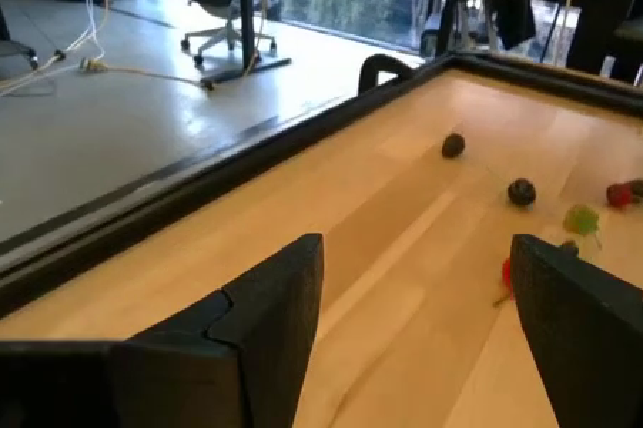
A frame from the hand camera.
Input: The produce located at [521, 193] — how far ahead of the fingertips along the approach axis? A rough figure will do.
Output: 0.29 meters ahead.
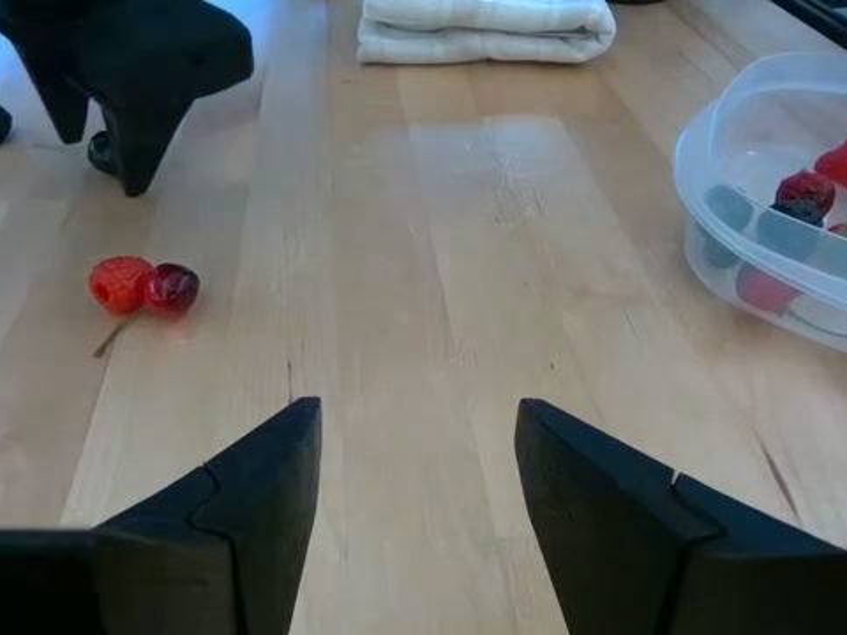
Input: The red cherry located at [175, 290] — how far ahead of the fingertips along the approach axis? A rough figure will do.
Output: 0.13 meters ahead.
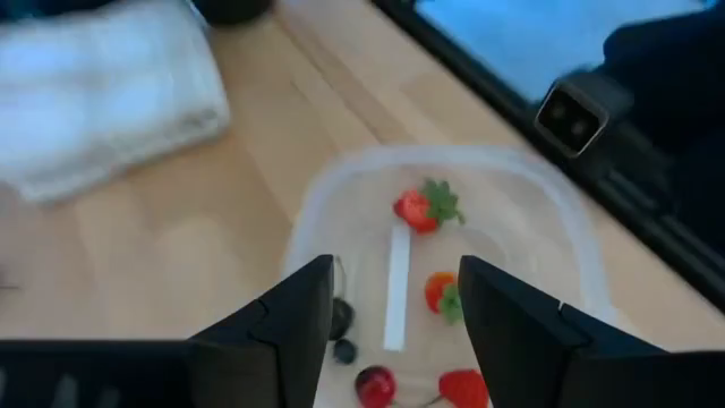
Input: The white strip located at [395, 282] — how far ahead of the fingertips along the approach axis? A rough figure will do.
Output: 0.11 meters ahead.
